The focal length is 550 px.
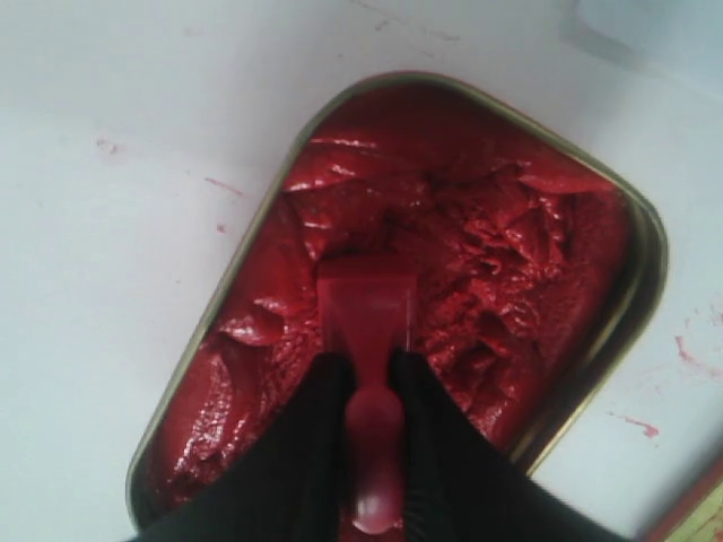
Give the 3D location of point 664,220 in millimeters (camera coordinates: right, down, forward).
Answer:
(84, -7, 155)

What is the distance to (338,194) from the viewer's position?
0.117 meters

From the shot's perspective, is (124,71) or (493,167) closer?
(493,167)

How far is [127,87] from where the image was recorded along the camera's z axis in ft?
0.486

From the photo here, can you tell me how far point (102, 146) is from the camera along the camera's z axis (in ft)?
0.504

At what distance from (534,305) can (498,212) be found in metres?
0.023

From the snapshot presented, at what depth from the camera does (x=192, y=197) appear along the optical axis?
0.515 ft

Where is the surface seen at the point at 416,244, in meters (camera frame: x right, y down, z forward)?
(0.012, 0.000, 0.120)

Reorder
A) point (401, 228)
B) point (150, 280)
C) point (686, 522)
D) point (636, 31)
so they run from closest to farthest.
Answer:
point (401, 228) < point (636, 31) < point (150, 280) < point (686, 522)

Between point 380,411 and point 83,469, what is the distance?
142 millimetres

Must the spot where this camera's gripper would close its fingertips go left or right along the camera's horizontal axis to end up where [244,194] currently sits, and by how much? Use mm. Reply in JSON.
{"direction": "left", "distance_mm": 34}

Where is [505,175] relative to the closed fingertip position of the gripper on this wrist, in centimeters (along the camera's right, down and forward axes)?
(3.0, -4.7, 0.1)

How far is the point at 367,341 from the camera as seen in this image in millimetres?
105

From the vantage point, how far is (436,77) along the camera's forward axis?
0.145 metres

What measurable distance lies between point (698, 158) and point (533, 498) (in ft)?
0.393

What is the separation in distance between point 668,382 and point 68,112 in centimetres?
19.0

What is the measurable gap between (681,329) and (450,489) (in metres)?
0.127

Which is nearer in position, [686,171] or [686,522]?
[686,171]

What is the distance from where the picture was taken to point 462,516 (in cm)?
6.3

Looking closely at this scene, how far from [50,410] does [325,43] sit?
14.4 centimetres

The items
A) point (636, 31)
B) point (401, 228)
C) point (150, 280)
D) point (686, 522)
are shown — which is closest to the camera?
point (401, 228)

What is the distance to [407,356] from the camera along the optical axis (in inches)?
4.39

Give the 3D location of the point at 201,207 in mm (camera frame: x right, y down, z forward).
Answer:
(-45, -11, 158)

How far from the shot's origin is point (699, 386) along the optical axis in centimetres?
17.1

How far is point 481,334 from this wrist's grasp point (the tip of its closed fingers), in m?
0.029

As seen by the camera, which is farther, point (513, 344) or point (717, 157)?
point (717, 157)

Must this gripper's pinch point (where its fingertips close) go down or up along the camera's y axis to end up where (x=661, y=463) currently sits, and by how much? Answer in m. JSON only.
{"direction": "down", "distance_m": 0.038}
